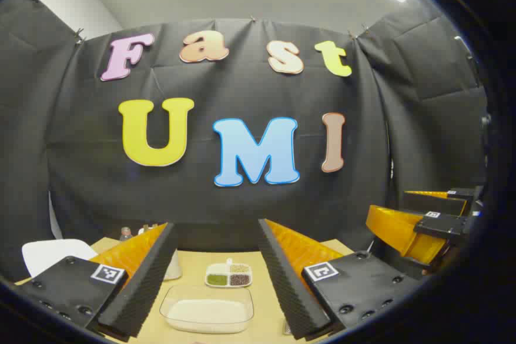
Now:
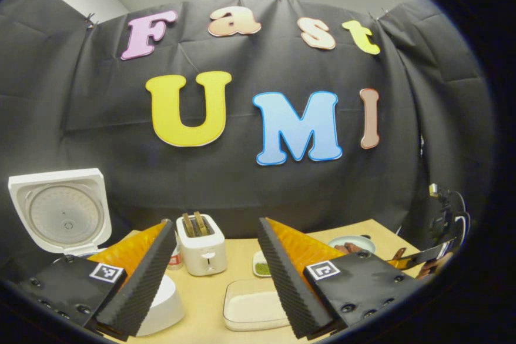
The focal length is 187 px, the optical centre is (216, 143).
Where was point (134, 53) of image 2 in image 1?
[112, 75]
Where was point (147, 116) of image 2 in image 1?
[119, 136]
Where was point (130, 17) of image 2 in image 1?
[113, 37]
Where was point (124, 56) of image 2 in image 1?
[103, 77]
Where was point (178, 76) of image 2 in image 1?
[147, 100]
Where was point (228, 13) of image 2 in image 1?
[201, 38]
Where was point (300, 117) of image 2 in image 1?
[258, 142]
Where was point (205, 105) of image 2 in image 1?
[169, 129]
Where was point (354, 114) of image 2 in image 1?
[315, 139]
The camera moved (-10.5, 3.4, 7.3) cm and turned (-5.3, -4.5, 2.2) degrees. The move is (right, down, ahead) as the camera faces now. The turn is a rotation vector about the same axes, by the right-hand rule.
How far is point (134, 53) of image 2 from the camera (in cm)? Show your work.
Match in image 1: (112, 75)
Lens distortion: too large to triangulate
Depth ≈ 78.0 cm
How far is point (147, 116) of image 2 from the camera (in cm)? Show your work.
Match in image 1: (119, 136)
Lens distortion: too large to triangulate
Depth ≈ 76.3 cm
